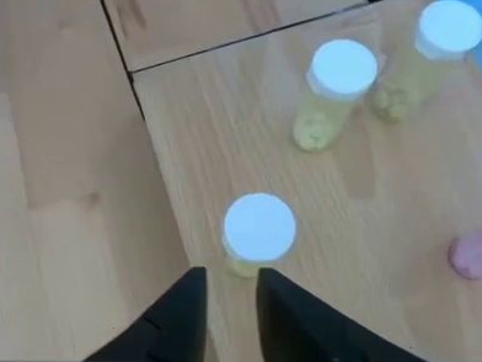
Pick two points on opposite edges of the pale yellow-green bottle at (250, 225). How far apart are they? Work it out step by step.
Real span ≈ 2.7 cm
Endpoints: (233, 201), (275, 260)
Apparent span = √((275 − 233)² + (260 − 201)²) = 72 px
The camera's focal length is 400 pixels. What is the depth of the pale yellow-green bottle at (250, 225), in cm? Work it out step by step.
Depth = focal length × real span / apparent span = 400 × 2.7 / 72 = 15.0 cm
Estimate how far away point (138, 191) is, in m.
0.268
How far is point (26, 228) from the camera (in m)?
0.265
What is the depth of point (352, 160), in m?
0.218
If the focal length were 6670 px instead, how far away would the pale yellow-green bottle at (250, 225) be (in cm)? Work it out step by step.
Depth = focal length × real span / apparent span = 6670 × 2.7 / 72 = 250.1 cm
